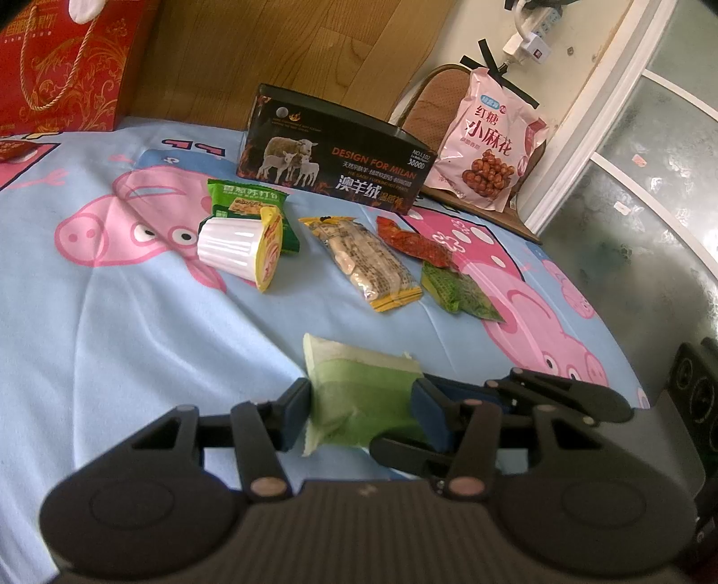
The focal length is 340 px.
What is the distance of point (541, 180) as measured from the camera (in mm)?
679

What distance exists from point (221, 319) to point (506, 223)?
1.829 feet

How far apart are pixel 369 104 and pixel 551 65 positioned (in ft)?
1.407

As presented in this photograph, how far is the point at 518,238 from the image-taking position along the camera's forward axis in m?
0.571

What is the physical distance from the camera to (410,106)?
1.624ft

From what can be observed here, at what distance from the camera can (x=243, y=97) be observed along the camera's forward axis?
397 millimetres

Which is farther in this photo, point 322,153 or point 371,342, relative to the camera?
point 322,153

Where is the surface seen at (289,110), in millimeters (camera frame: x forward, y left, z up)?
(258, 71, 179)

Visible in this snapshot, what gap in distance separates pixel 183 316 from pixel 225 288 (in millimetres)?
35

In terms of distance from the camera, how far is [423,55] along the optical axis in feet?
1.359

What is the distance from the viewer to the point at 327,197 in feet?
1.080

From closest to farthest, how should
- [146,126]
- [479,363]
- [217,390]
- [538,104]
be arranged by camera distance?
1. [217,390]
2. [479,363]
3. [146,126]
4. [538,104]

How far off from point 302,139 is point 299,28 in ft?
0.805

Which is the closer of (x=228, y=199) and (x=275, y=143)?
(x=228, y=199)

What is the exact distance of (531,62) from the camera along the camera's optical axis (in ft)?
1.555

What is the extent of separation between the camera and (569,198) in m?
0.638

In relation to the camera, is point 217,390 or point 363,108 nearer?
point 217,390

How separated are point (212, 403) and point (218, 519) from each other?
0.098 m

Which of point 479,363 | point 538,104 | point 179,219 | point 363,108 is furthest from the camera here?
point 538,104

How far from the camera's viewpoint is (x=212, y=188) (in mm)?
227

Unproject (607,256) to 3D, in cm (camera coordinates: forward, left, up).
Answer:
(56.9, -50.8, 11.3)

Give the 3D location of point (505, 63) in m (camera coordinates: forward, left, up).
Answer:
(0.460, -0.259, 0.461)

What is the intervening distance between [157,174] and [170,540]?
29.2cm
